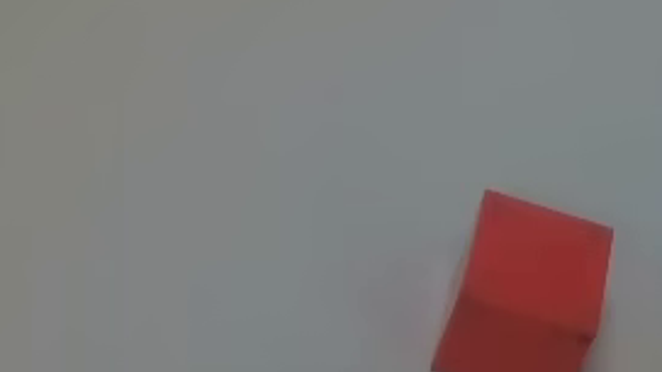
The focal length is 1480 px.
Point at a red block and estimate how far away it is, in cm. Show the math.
Pixel: (524, 327)
Edges: (460, 280), (600, 322)
Apparent span = √((600 - 460)² + (322 - 280)²) = 146 px
Real span ≈ 4.0 cm
Distance from the camera = focal length × real span / apparent span = 1480 × 4.0 / 146 = 40.5 cm
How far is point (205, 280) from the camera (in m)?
0.428
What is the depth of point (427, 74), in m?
0.503
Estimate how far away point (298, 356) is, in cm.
42.1
